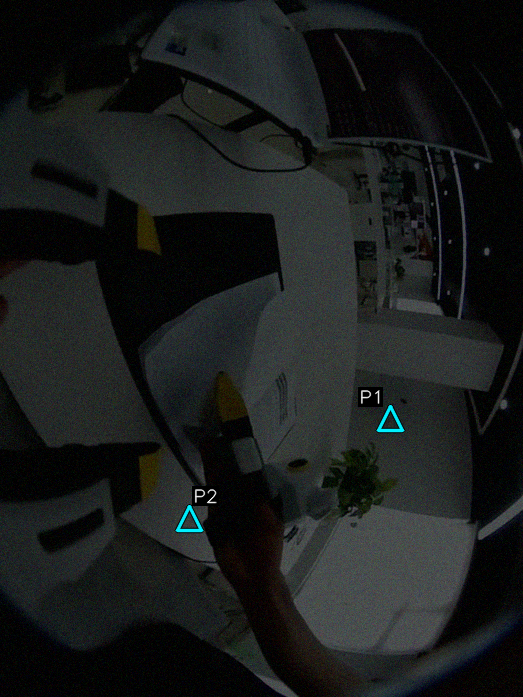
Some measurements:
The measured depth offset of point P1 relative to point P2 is 255 cm.
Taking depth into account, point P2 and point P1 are 330 cm apart.
